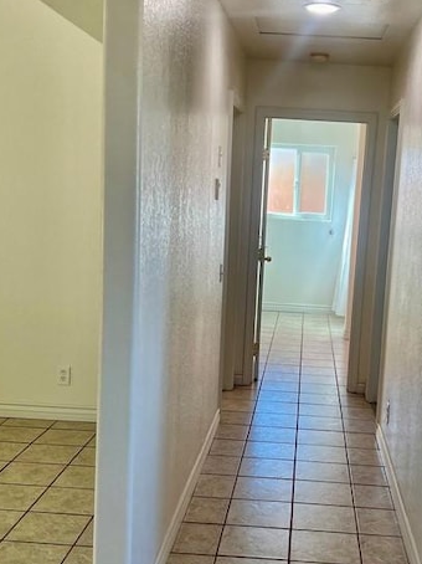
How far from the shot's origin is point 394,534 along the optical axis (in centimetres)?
279

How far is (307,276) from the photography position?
321 inches

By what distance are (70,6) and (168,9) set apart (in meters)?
0.38

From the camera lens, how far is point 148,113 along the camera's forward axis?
198 cm

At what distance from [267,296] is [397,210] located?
4573 mm

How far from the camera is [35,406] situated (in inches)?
164

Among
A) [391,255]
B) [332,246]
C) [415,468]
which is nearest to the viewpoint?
[415,468]

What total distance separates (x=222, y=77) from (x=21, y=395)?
2235mm

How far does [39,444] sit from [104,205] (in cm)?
224

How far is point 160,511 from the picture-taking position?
2489 mm

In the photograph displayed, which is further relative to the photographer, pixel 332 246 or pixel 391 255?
pixel 332 246

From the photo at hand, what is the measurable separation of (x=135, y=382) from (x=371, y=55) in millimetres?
3058

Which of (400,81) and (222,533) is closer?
(222,533)

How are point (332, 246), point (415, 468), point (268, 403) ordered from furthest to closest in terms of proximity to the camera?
point (332, 246) > point (268, 403) > point (415, 468)

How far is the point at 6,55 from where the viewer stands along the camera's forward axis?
13.0 ft

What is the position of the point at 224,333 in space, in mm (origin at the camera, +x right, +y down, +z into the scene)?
(100, 372, 4768)

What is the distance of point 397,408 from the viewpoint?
10.6ft

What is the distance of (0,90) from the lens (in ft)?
13.1

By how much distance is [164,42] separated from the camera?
2168 mm

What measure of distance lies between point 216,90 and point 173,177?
1.11 meters

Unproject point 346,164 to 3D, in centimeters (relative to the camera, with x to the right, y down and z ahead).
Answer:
(165, -141, 795)

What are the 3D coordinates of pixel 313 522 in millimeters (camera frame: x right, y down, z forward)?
(456, 1071, 2889)

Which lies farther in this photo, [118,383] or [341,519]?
[341,519]
